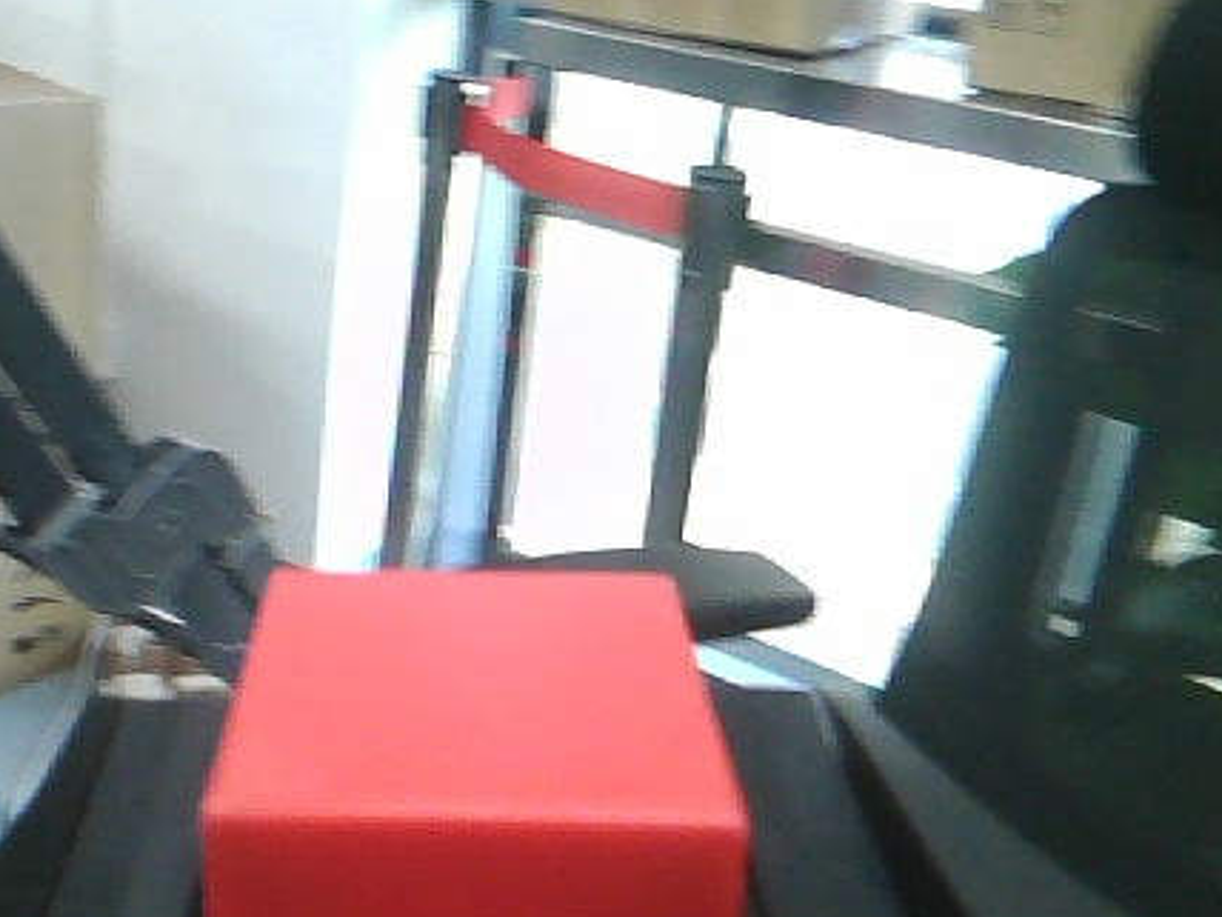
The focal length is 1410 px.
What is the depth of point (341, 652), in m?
0.095
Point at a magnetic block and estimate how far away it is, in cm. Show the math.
Pixel: (469, 878)
Opposite edges: (204, 851), (749, 851)
Apparent size = 749 - 204 = 545 px
Actual size ≈ 3.1 cm
Distance = focal length * actual size / apparent size = 1410 * 3.1 / 545 = 8.0 cm
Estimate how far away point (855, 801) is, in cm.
9.7
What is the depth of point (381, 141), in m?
1.505
